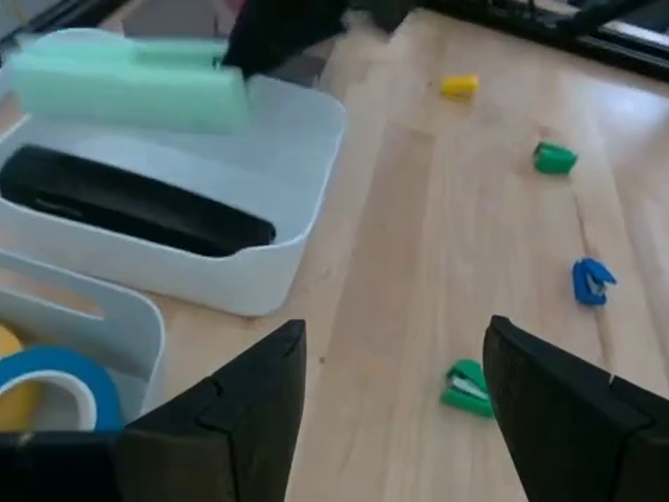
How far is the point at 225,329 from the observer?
272 mm

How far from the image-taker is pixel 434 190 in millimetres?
383

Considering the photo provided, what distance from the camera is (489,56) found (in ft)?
1.83

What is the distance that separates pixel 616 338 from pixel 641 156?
10.36 inches

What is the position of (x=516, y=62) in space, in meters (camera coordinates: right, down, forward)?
(0.230, -0.239, 0.563)

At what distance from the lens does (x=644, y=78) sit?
1.973ft

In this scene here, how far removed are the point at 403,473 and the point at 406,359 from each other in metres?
0.07

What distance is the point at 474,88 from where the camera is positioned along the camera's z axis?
47.1 cm

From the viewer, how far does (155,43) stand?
254 mm

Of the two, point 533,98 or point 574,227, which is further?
point 533,98

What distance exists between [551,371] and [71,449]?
0.07 meters

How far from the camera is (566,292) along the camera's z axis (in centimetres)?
33.5

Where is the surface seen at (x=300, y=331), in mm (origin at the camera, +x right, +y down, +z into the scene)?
(-7, 18, 99)

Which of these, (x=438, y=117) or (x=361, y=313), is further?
(x=438, y=117)

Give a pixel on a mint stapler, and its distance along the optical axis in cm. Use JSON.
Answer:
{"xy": [127, 84], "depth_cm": 23.8}

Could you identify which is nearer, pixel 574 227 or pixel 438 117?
pixel 574 227

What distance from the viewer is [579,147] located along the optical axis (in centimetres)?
46.5

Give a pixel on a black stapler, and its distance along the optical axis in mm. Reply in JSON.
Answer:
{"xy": [124, 205], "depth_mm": 244}

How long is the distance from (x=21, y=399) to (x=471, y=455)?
229mm
